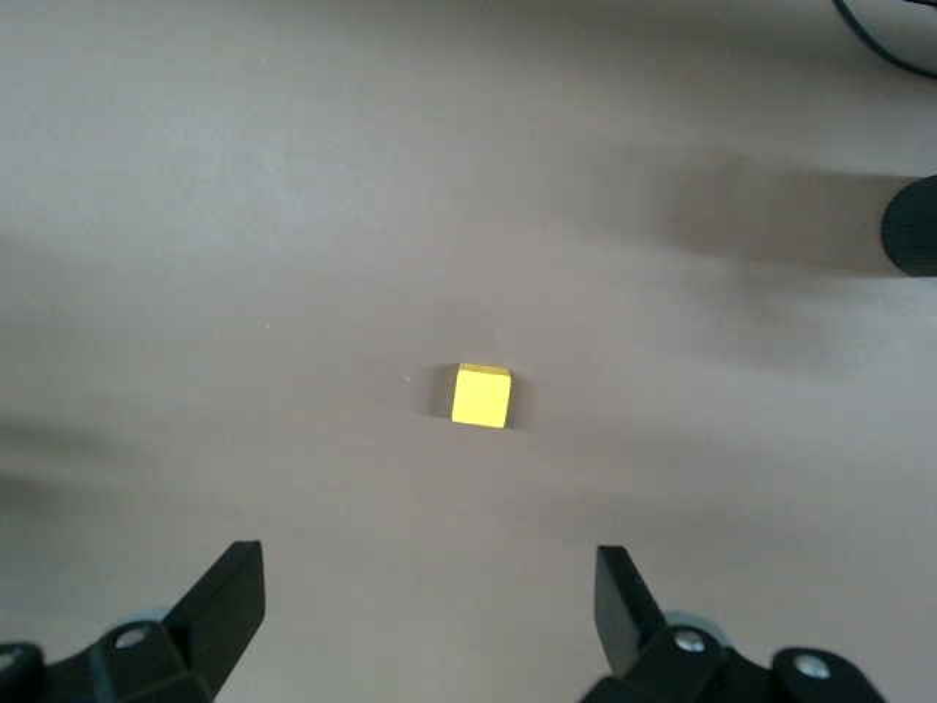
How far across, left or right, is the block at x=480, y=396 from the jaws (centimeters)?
Roughly 2.2 centimeters right for the block at x=480, y=396.
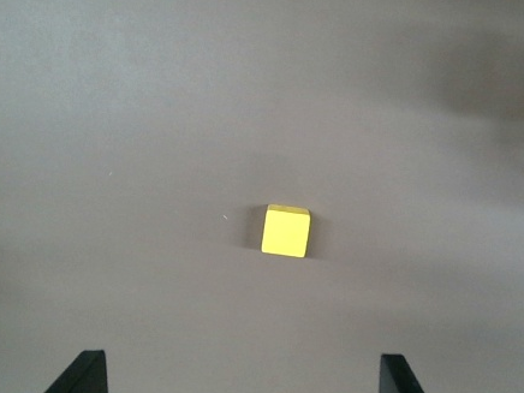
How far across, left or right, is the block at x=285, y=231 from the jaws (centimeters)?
Roughly 2.2 centimeters right for the block at x=285, y=231.
